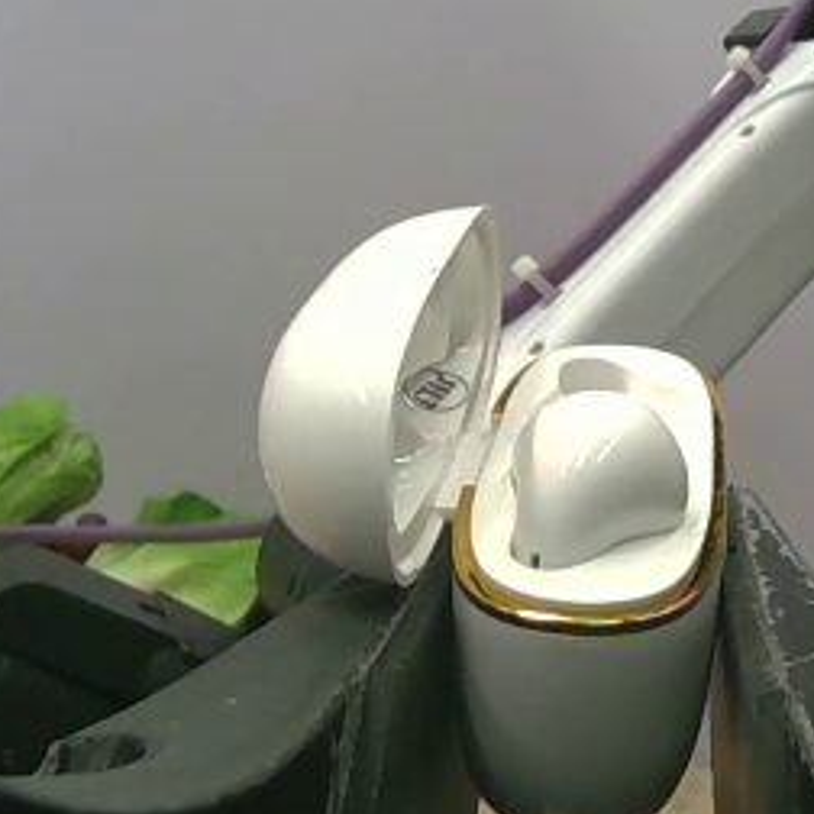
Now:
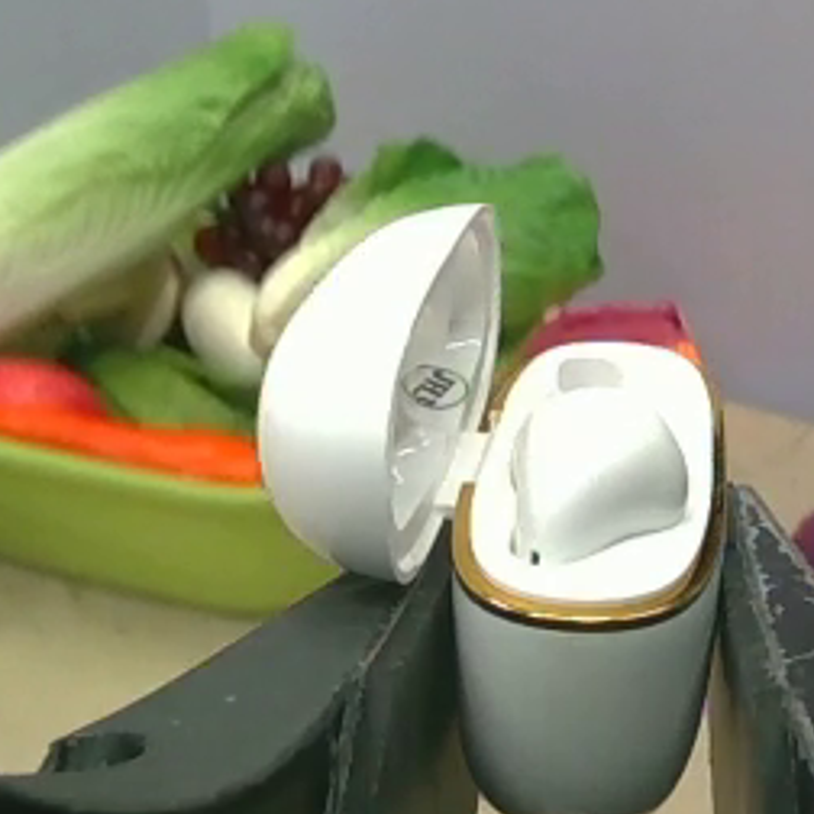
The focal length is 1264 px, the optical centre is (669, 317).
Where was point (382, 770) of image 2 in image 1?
on the gripper
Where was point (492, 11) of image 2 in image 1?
[255, 379]
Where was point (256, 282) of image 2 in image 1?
hidden
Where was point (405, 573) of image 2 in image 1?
on the gripper
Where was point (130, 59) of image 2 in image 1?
out of view
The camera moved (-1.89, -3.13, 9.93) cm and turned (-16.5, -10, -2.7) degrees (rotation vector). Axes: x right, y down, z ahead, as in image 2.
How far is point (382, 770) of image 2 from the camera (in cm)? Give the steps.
In image 1: it moves with the camera, so can't triangulate
Depth ≈ 7.9 cm
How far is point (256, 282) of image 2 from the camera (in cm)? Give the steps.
In image 1: hidden, so can't triangulate
Depth ≈ 69.8 cm
